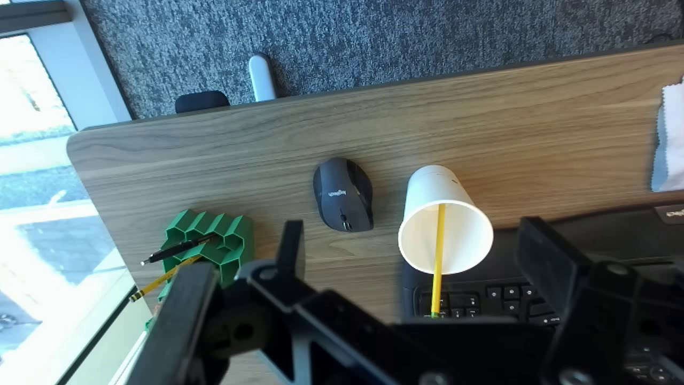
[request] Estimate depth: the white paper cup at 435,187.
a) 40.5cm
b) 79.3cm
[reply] a
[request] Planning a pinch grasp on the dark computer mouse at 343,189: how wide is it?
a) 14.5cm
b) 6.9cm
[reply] b
